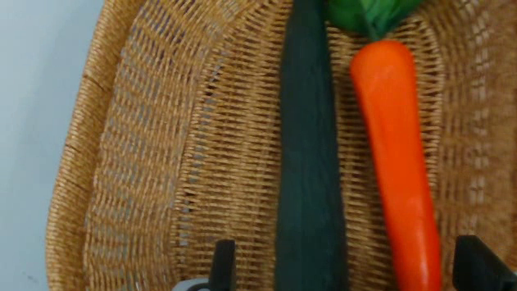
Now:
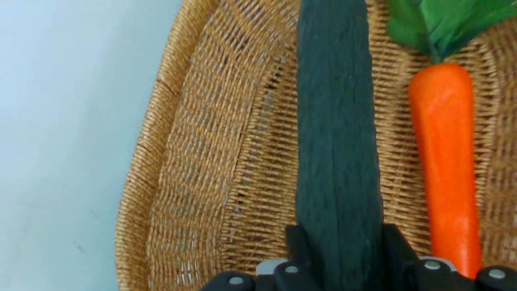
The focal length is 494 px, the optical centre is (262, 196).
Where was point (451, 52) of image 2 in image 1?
[388, 30]
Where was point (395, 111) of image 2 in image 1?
[340, 95]
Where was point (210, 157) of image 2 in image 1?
[153, 157]
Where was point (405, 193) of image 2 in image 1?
[357, 179]
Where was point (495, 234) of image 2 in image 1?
[452, 213]
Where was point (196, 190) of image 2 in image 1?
[139, 192]
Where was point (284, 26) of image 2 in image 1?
[221, 17]
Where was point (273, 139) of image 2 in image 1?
[218, 133]
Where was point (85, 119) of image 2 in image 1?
[20, 129]
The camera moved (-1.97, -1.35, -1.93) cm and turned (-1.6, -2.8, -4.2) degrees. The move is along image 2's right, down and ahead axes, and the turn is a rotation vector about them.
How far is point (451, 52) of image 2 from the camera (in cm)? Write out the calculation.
In image 1: (388, 30)
Lens distortion: small
Corrected for the turn = (388, 30) rotated by (1.6, 2.8, 4.2) degrees = (428, 23)
Shift in y = 23 − 52 = -29 px
Pixels from centre = 23 − 196 = -173 px
Depth = (focal length × move down − pixels from centre × move ahead) ÷ shift = (494 × (-1.35) − (-173) × (-1.93)) ÷ (-29) = (-666.9 − 333.89) ÷ (-29) = -1000.79 ÷ (-29) = 34.5 cm
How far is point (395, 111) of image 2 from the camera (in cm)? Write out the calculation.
In image 1: (340, 95)
Lens distortion: small
Corrected for the turn = (340, 95) rotated by (1.6, 2.8, 4.2) degrees = (373, 87)
Shift in y = 87 − 111 = -24 px
Pixels from centre = 87 − 196 = -109 px
Depth = (focal length × move down − pixels from centre × move ahead) ÷ shift = (494 × (-1.35) − (-109) × (-1.93)) ÷ (-24) = (-666.9 − 210.37) ÷ (-24) = -877.27 ÷ (-24) = 36.6 cm
